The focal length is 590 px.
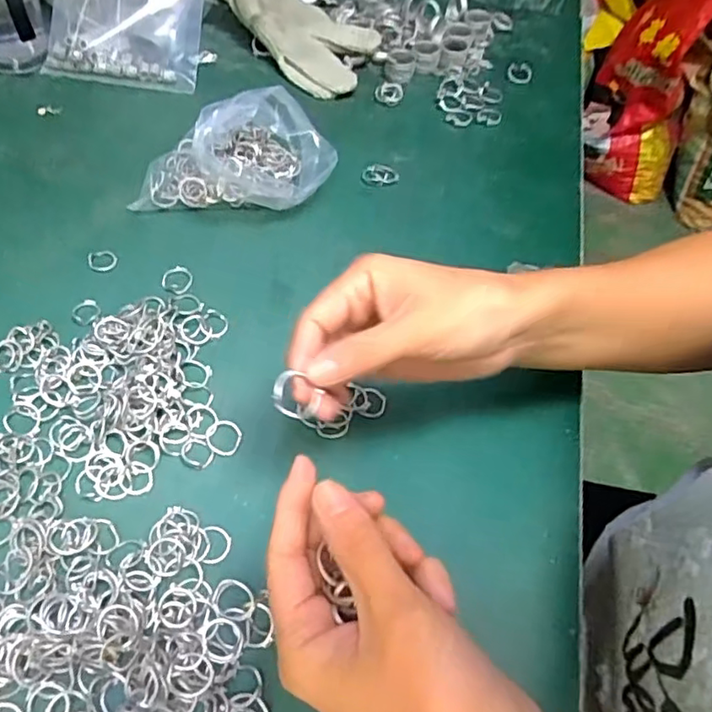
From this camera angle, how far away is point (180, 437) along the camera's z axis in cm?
34.3

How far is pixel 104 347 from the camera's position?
0.36 m

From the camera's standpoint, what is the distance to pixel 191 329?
0.39 metres

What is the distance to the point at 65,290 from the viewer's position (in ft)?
1.30

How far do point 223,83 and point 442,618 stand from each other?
53.5 centimetres

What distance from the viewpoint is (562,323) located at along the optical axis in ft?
1.04

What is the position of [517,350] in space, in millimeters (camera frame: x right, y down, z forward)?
(75, -1, 306)

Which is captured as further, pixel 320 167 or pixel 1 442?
pixel 320 167

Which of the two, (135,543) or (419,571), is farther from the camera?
(135,543)

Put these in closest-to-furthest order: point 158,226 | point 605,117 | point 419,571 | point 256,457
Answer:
point 419,571 → point 256,457 → point 158,226 → point 605,117

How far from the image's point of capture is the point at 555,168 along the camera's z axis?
0.54m

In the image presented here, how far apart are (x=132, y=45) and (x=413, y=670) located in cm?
58.8

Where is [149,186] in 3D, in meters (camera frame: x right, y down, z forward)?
(-0.165, -0.132, 0.452)

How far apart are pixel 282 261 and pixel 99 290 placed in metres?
0.13

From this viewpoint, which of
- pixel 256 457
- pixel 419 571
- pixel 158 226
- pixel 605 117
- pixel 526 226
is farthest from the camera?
pixel 605 117

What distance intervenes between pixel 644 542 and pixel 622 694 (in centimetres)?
7.5

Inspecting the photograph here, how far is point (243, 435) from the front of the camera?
35.2 cm

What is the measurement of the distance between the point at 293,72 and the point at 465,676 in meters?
0.54

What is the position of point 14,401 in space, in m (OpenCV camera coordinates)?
(-0.214, 0.028, 0.335)

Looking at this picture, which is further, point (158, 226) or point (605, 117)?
point (605, 117)

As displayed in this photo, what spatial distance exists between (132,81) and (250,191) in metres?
0.20

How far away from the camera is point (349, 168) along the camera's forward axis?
505mm

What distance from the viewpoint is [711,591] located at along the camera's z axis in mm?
246
